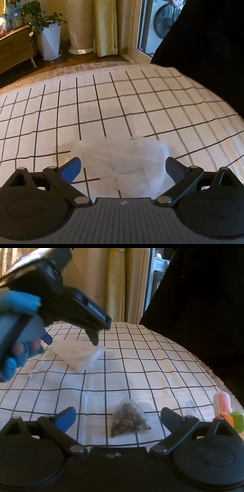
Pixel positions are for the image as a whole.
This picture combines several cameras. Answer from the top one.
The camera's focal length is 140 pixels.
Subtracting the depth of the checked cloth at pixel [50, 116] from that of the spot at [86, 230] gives -18.9 centimeters.
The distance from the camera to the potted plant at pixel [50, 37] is 103.3 centimeters.
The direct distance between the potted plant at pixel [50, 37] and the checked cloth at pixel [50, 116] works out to 126.0 centimeters.
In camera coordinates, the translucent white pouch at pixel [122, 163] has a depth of 18.3 centimeters.
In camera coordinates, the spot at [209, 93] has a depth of 29.5 centimeters.
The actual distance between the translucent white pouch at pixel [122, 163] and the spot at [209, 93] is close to 27.5 centimeters.
